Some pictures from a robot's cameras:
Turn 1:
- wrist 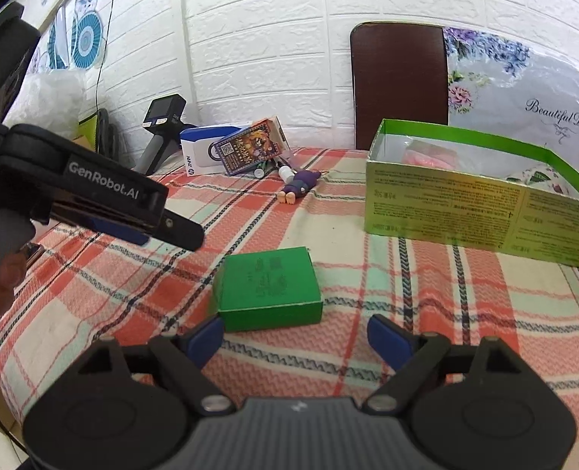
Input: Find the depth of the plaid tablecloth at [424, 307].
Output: approximately 16.1 cm
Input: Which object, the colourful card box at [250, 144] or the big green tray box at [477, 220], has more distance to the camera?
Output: the colourful card box
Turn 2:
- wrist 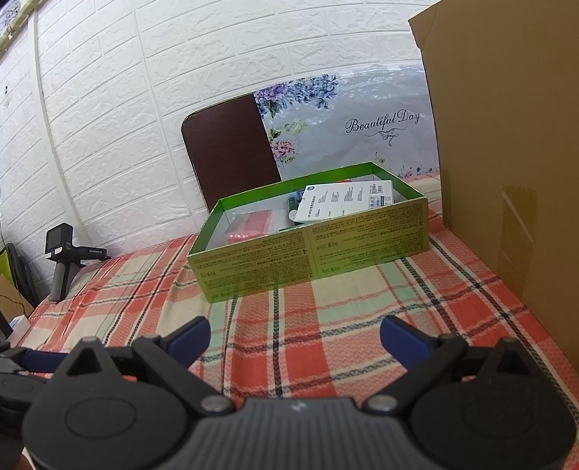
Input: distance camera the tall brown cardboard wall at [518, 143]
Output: approximately 15.1 cm
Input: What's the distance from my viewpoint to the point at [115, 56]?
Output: approximately 45.3 cm
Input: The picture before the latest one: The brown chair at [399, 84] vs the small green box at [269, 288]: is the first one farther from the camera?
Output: yes
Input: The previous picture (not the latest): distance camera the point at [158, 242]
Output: approximately 27.2 cm
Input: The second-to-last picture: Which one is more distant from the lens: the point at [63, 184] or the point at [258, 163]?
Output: the point at [258, 163]
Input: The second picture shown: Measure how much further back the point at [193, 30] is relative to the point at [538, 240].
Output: approximately 29.9 cm
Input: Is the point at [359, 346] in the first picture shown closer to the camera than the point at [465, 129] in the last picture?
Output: yes
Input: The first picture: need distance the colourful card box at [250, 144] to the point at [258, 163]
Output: approximately 3.1 cm
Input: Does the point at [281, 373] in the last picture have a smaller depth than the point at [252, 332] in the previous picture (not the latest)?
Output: no
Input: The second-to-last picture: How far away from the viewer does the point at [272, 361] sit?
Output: approximately 14.5 cm
